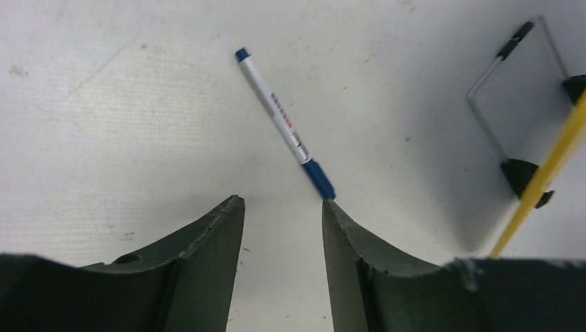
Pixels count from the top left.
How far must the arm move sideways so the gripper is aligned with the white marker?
left: 1.6 centimetres

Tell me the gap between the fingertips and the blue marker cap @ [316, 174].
around 10.9 centimetres

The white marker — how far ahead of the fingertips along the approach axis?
around 11.0 centimetres

